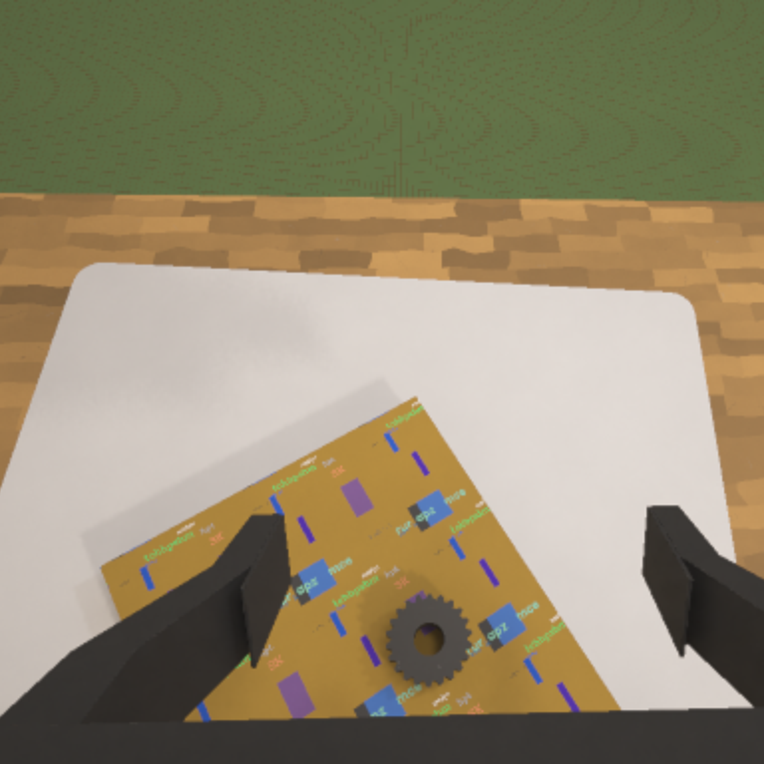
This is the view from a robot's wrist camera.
how far left right up down to get on point 516,203
In centimeters, please. Number only. Use signs: + is right and up. Answer: (3.7, 8.6)
I need to point straight at the gear at 428,617. How much left/right, how much up/down in centimeters? Number only. Count right and up as positive. Answer: (-1.6, -8.1)
how far till the fingertips are even with the gear at 428,617
In centimeters, please. Number only. Answer: 7.0
Can you tell me the distance from the gripper's fingers to the book at 363,566 in centimeters? Number only. Answer: 13.1
